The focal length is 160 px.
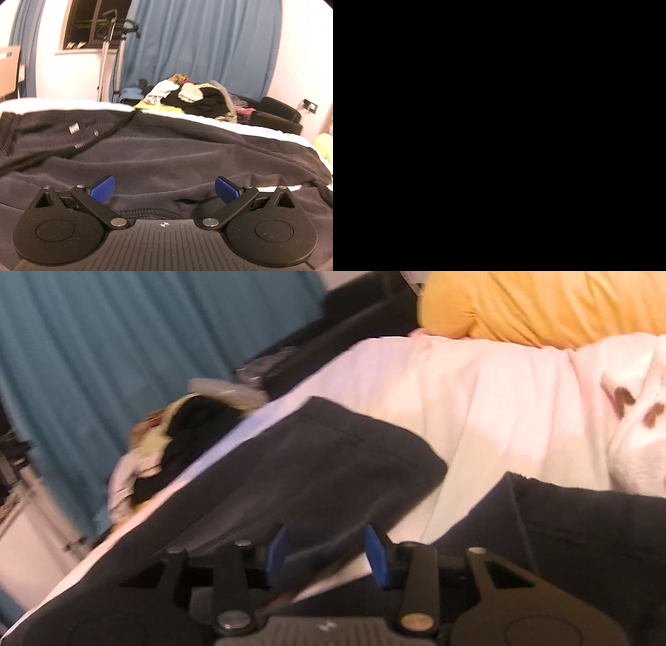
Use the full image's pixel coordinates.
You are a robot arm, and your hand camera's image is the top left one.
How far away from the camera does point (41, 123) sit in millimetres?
233

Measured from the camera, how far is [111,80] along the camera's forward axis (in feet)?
3.735

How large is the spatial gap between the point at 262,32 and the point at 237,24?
36.9cm

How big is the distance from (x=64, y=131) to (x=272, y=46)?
208.9cm

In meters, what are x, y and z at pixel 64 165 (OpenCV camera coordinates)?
(-0.142, 0.036, 0.188)

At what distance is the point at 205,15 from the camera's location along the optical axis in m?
1.092

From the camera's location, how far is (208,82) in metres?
1.449

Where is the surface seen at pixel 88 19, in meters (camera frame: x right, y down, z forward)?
(-0.788, -1.249, 1.105)

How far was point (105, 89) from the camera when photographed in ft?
3.908

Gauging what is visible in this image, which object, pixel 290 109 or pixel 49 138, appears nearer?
pixel 49 138

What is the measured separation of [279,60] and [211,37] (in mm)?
922

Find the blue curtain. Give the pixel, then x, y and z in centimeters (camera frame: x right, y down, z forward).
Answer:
[197,41], at (31.4, -92.4, 123.5)

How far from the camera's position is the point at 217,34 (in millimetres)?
1192

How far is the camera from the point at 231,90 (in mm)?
1524

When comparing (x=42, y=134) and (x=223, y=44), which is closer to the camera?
(x=42, y=134)

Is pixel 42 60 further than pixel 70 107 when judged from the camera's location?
Yes

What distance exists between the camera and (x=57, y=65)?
3.805ft

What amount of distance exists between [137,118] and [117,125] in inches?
1.73
